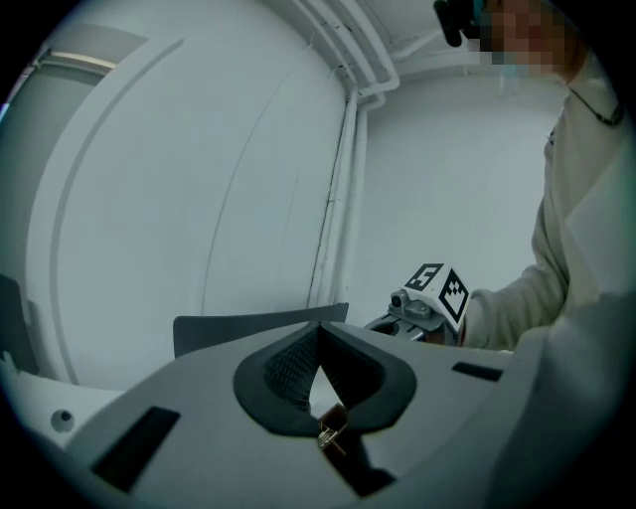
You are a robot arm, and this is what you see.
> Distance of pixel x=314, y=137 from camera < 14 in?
no
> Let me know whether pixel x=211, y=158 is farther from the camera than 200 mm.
yes
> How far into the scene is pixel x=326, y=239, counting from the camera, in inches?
31 in
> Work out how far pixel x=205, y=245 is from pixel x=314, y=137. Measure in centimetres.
76 cm
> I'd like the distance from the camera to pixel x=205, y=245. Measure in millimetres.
389 mm
